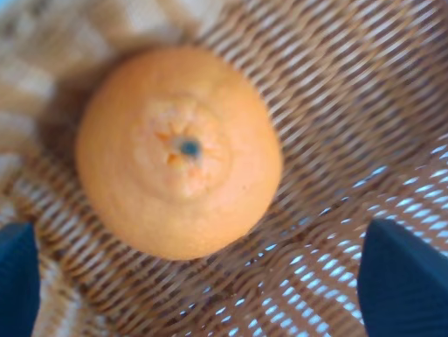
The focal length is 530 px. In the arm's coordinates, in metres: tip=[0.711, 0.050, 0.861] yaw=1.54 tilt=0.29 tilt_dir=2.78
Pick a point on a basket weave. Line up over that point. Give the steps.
Basket weave: pixel (355, 74)
Where the gripper would land: (175, 188)
Error right in the picture ≈ 0.092 m
Error up in the picture ≈ 0.039 m
Picture right, in the arm's axes = (cos(yaw), sin(yaw)) = (cos(1.54), sin(1.54)) = (0.031, 1.000)
Picture up, in the arm's axes = (-sin(yaw), cos(yaw)) = (-1.000, 0.031)
Move = error right × picture right + error up × picture up = 0.092 × (0.031, 1.000) + 0.039 × (-1.000, 0.031) = (-0.036, 0.093) m
New position = tip + move = (0.711, 0.050) + (-0.036, 0.093) = (0.675, 0.143) m
Length of the move = √((-0.036)² + 0.093²) = 0.100 m
Lined up before the move (within 0.02 m)? 0.100 ≥ 0.02, so no
